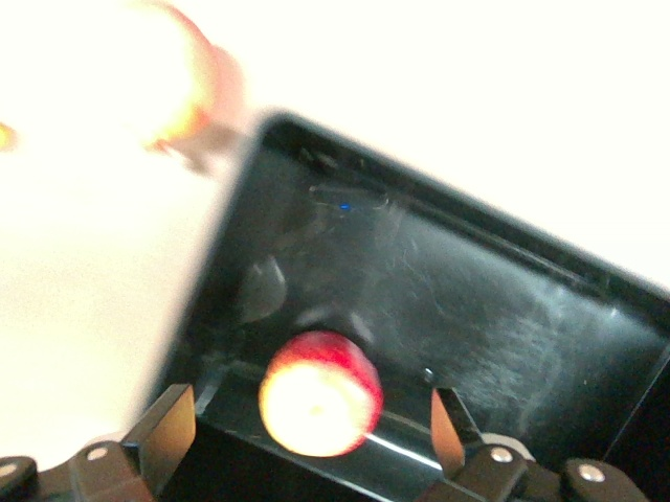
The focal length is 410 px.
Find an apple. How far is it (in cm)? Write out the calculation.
Location: (319, 393)
Edge pixels: (287, 448), (355, 345)
Apparent span = sqrt((355 - 287)**2 + (448 - 345)**2) = 123 px
Real span ~ 7.4 cm
Depth = focal length * real span / apparent span = 410 * 7.4 / 123 = 24.7 cm
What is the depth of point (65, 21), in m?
0.27
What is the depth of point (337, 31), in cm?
26.3
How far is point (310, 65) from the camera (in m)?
0.27
